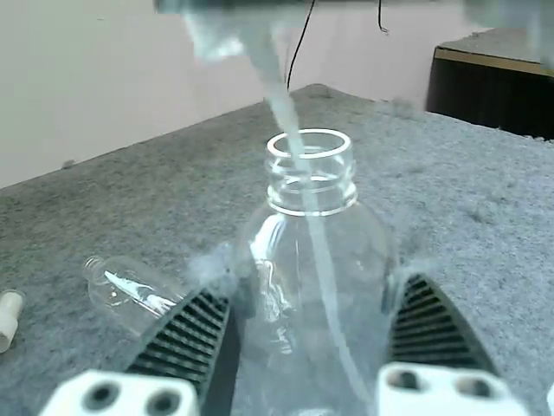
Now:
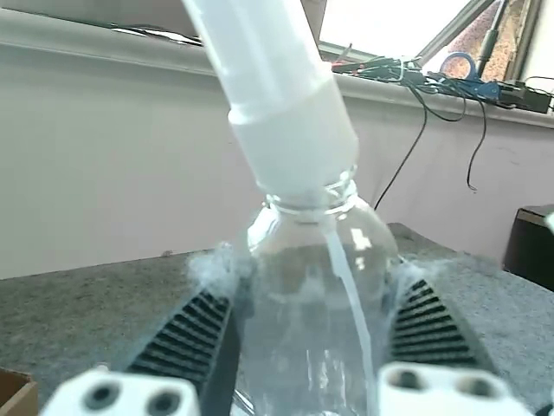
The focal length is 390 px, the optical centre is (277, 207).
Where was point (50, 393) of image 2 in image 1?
out of view
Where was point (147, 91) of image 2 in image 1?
out of view
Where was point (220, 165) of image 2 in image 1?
[94, 48]
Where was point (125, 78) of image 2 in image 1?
out of view
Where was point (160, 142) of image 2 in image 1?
[7, 33]
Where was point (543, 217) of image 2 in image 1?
[462, 52]
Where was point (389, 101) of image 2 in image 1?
out of view
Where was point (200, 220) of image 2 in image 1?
[93, 119]
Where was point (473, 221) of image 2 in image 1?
[392, 67]
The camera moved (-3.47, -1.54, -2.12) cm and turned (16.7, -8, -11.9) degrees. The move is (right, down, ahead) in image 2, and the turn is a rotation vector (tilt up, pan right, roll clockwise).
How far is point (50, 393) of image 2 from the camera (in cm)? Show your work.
Match in image 1: out of view, so can't triangulate
Estimated depth ≈ 28.6 cm
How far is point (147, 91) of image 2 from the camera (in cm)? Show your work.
Match in image 1: out of view, so can't triangulate
Estimated depth ≈ 42.1 cm
